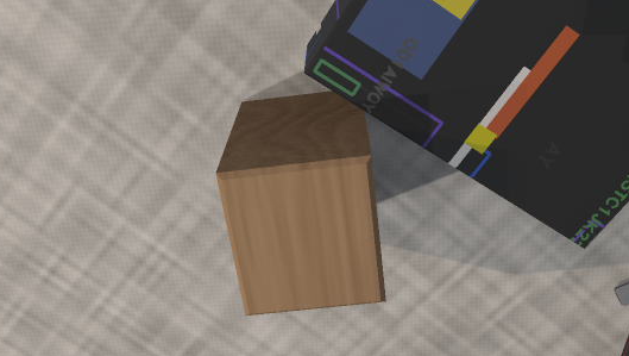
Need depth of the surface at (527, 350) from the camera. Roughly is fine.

The depth is 272 mm.

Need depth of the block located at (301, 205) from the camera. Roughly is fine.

The depth is 178 mm.

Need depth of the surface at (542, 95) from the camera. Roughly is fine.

The depth is 193 mm.

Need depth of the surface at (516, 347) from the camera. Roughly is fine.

The depth is 272 mm.

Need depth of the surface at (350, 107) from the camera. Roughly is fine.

The depth is 210 mm.

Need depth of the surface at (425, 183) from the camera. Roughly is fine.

The depth is 244 mm.

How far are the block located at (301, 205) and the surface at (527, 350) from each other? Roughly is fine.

144 mm or so.

